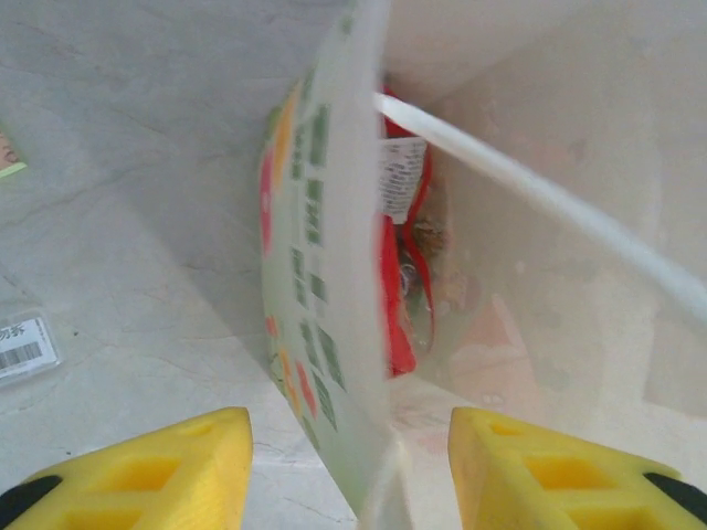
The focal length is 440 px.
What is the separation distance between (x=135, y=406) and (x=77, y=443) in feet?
0.139

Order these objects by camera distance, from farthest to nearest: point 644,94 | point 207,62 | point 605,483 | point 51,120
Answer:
point 207,62, point 51,120, point 644,94, point 605,483

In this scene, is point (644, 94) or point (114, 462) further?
point (644, 94)

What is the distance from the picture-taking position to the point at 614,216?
194 mm

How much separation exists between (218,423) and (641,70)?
0.195 meters

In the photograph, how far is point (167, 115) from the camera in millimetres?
319

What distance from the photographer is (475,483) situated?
7.7cm

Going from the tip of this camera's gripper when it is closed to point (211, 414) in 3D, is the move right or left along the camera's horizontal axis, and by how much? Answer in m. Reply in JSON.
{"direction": "left", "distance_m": 0.028}

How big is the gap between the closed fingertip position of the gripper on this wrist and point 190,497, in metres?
0.040

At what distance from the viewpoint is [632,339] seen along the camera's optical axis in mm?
190

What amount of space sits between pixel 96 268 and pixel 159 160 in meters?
0.089

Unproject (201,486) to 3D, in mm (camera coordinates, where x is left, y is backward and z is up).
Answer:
(22, -64, -33)

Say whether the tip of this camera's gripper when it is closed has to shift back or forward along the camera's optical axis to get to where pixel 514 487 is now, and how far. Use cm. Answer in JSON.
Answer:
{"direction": "back", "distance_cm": 3.2}

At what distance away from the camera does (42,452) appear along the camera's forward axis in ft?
0.953

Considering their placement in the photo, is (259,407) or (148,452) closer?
(148,452)

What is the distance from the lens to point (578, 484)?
0.070 metres

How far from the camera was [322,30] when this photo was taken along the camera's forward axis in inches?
14.13

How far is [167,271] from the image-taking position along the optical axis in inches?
12.50

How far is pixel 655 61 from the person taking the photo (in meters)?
0.162

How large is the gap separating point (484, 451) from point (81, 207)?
31.7 cm

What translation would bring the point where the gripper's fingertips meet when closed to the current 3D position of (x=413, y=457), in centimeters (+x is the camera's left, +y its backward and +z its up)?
(-5.8, -28.6, -13.3)

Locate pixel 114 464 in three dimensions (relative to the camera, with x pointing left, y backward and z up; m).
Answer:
(0.037, -0.068, -0.031)

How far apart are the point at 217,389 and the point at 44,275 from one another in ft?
0.468

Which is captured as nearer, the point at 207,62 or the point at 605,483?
the point at 605,483

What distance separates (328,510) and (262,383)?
122 millimetres

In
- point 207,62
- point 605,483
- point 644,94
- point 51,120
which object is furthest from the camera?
point 207,62

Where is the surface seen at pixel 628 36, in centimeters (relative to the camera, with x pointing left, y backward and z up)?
(-10.9, -16.7, 8.9)
